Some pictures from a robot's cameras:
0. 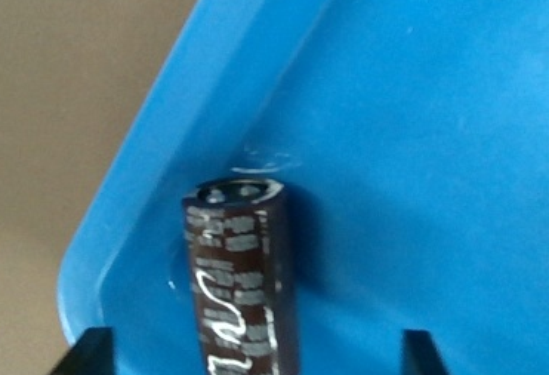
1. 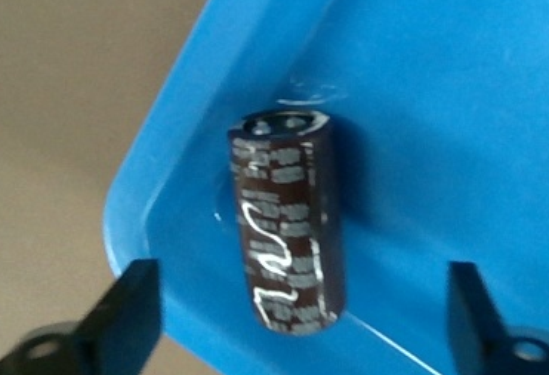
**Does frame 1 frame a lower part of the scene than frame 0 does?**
Yes

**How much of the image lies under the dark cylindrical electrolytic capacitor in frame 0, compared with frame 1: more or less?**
Less

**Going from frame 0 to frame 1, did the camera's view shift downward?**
Yes

